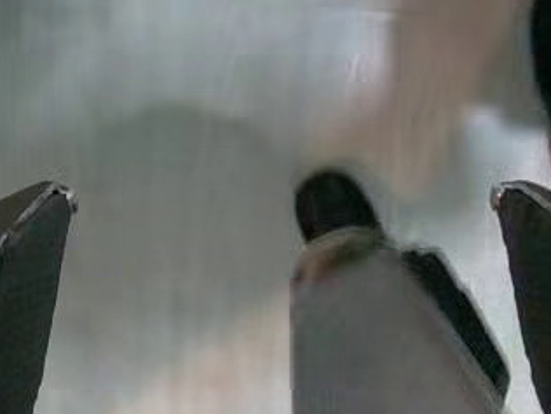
Operator: quick q: pixel column 14, row 381 farther from cam than pixel column 88, row 299? Return a boolean.
Robot: false
Operator: Range to pixel column 129, row 21 in meters?
Robot: 0.596
Operator: For this image, determine the depth of pixel column 173, row 369. Report lengths in meters.
Robot: 0.667
Operator: How much distance separates the camera from pixel column 110, row 117 in meters?
Robot: 0.616
Operator: How far away does pixel column 253, row 236 sit from the point where this was shot in meters?
Robot: 0.641
Operator: Pixel column 257, row 180 is less than 0.3 m from camera, true? Return a boolean.
Robot: false
Operator: What's the straight distance from pixel column 253, row 236 over to pixel column 88, row 299 in meters?
Robot: 0.162
